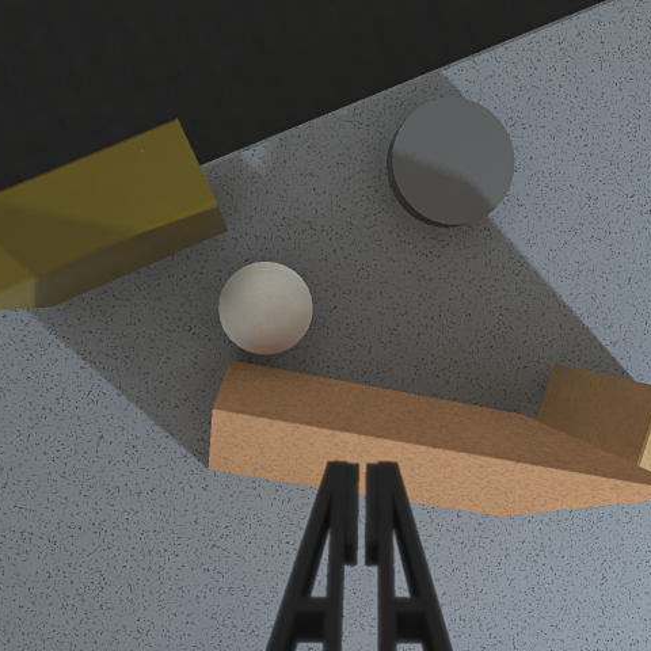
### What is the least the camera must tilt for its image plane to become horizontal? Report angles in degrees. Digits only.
6

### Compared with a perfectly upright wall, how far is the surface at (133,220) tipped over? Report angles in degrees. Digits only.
90

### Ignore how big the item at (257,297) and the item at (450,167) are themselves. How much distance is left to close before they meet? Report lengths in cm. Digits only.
6

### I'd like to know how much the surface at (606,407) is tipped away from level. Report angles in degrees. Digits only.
90

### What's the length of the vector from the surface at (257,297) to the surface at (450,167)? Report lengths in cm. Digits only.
11

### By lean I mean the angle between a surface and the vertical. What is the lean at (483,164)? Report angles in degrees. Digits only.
90

